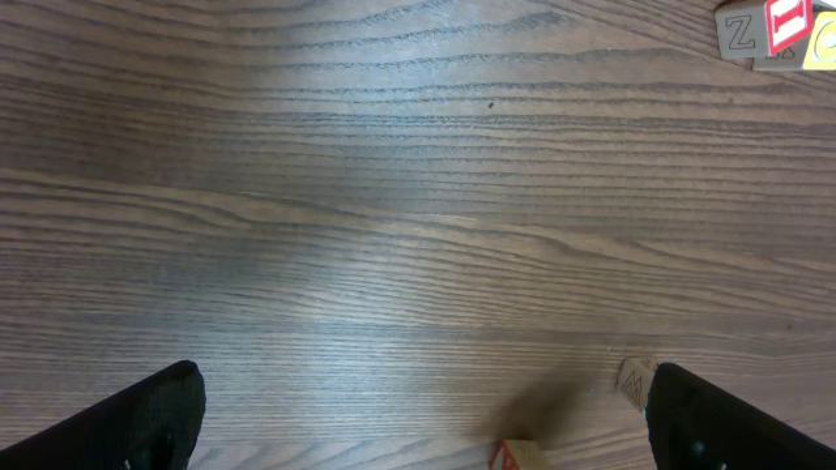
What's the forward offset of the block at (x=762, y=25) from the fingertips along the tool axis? 19 cm
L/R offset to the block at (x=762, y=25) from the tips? 19 cm to the right
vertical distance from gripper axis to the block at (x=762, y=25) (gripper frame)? 7 cm up
